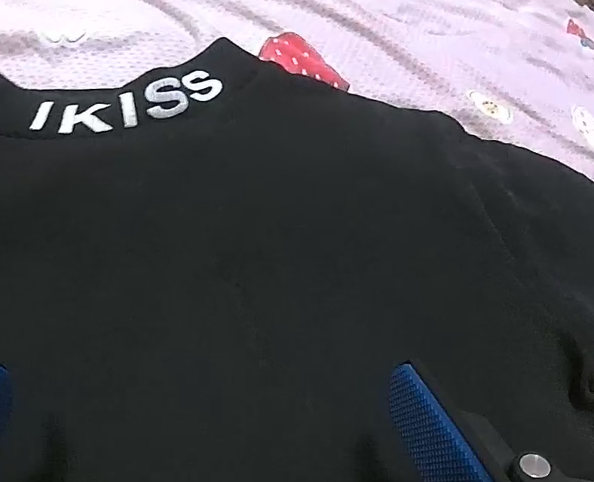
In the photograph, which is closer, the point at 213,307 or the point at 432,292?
the point at 213,307

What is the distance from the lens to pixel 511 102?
0.316 metres

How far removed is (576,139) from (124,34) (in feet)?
1.115

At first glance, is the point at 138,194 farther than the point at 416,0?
No

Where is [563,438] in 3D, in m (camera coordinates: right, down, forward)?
(0.127, 0.087, 0.174)

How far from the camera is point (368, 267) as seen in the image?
0.608 ft

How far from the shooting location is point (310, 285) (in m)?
0.174

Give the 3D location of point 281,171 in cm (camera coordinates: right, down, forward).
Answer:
(-0.6, -3.0, 19.8)

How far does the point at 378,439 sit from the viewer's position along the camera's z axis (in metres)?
0.148

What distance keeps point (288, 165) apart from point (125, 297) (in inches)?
3.60

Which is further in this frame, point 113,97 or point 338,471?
point 113,97

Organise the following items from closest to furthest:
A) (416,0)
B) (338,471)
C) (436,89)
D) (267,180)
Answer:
(338,471), (267,180), (436,89), (416,0)

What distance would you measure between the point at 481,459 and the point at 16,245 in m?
0.158

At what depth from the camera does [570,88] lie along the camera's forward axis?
1.258 feet

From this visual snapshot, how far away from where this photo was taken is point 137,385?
13.3 cm

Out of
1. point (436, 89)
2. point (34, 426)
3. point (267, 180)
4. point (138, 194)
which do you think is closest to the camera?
point (34, 426)

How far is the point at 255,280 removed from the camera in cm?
16.8

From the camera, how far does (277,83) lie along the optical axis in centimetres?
22.9

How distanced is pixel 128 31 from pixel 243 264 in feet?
0.563

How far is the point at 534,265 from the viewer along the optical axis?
0.214m

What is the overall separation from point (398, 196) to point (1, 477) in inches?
7.55

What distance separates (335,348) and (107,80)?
0.172 m

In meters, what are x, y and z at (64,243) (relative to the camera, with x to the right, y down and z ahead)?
(-0.083, 0.001, 0.152)
